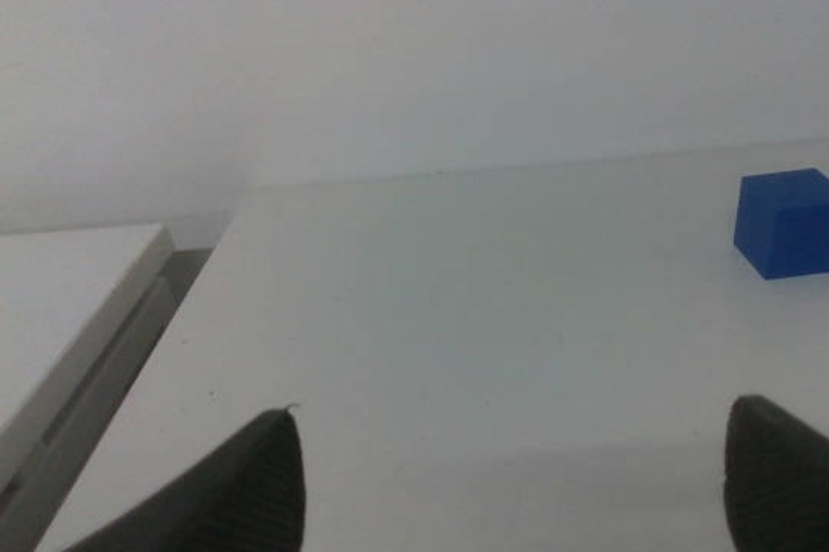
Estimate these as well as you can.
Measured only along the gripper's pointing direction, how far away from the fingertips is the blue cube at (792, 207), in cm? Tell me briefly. Still 29.4cm.
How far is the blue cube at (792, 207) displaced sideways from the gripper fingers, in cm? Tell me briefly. Just about 17.2cm right.
